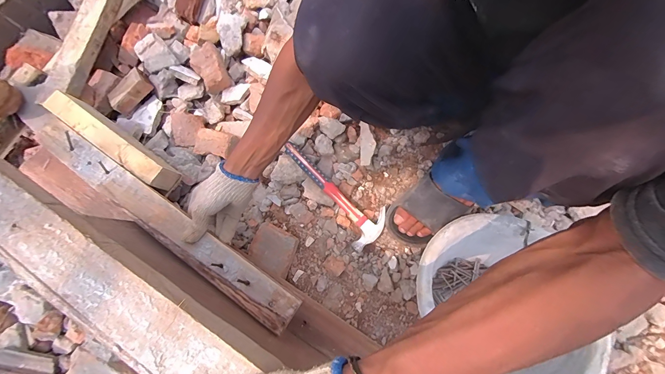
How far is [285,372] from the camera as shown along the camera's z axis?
0.228m

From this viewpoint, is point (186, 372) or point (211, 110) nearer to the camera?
point (186, 372)

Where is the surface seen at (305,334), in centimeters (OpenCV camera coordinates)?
(-4.4, 24.1, 48.1)

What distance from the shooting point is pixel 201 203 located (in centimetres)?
44.6

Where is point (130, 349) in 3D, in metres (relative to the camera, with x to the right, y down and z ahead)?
(-0.170, 0.137, 0.248)

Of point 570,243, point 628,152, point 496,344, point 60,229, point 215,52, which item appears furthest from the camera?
point 215,52

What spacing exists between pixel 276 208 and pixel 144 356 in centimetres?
37.6

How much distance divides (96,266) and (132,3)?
2.452ft

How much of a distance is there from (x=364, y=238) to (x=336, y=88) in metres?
0.367

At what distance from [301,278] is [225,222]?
18.5 centimetres

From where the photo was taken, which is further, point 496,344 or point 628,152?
point 496,344

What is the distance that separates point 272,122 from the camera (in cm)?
42.5

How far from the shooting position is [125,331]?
0.251m

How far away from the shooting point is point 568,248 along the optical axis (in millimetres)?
211

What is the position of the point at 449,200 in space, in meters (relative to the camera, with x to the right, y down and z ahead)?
(0.205, 0.024, 0.518)

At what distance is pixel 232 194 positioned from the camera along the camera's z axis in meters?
0.456

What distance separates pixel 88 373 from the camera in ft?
1.657

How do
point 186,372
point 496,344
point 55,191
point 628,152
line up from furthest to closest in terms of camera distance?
point 55,191 → point 186,372 → point 496,344 → point 628,152

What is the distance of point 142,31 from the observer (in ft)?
2.316

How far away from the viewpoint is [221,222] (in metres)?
0.510

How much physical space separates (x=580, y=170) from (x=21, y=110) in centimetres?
90.4

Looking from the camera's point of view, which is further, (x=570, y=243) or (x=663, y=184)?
(x=570, y=243)

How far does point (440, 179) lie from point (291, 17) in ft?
1.739
